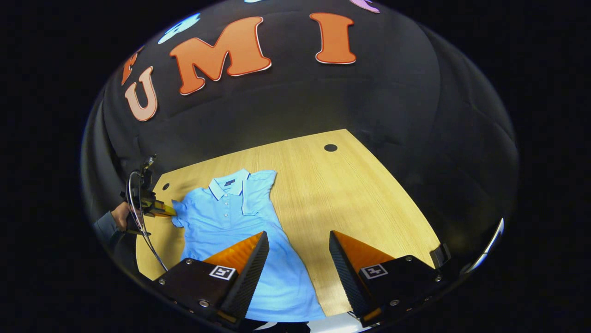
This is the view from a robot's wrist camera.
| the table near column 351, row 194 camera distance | 37 cm |
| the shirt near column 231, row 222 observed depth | 35 cm |
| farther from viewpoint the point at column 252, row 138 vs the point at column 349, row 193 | the point at column 252, row 138 |
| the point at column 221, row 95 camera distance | 42 cm |
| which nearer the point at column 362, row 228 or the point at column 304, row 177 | the point at column 362, row 228 |
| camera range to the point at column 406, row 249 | 22 cm |
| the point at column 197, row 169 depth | 60 cm |
